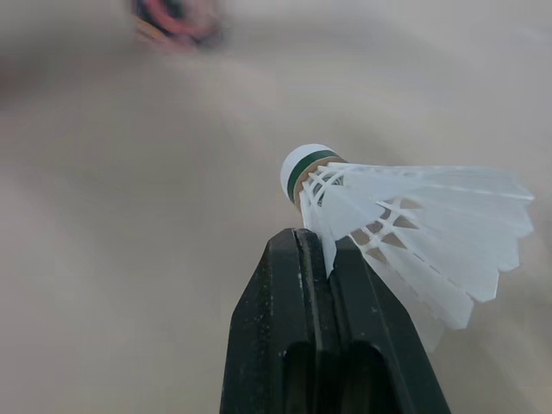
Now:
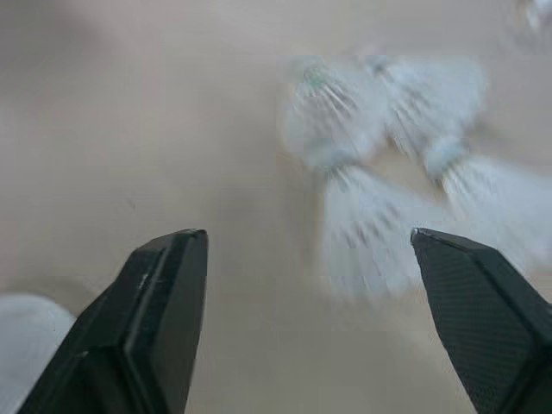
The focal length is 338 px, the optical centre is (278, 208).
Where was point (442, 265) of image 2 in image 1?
on the gripper
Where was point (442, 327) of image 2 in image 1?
on the gripper
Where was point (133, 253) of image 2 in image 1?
on the gripper
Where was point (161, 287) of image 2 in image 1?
on the gripper
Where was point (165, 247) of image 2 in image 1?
on the gripper
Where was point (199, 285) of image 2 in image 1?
on the gripper
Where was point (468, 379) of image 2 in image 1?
on the gripper
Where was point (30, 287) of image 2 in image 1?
out of view
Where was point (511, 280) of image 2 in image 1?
on the gripper
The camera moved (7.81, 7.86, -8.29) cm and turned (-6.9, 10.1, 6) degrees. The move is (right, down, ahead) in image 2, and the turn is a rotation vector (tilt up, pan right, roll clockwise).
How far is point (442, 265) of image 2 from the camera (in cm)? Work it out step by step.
In image 1: it moves with the camera, so can't triangulate
Estimated depth ~ 8.7 cm
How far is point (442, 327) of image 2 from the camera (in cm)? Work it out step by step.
In image 1: it moves with the camera, so can't triangulate
Estimated depth ~ 8.6 cm
